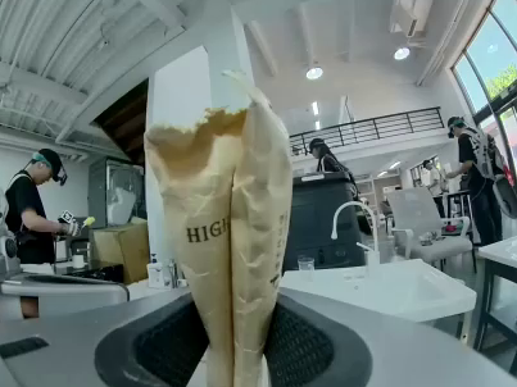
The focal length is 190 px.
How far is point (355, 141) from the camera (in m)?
5.108
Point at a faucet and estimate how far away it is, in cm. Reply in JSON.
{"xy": [372, 254], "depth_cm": 75.6}
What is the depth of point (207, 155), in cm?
6.6
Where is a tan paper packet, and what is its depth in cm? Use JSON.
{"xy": [263, 174], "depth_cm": 6.3}
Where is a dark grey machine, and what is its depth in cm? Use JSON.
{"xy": [317, 192], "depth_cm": 110.1}
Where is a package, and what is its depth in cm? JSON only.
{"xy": [123, 245], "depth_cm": 138.4}
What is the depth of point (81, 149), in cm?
281.1
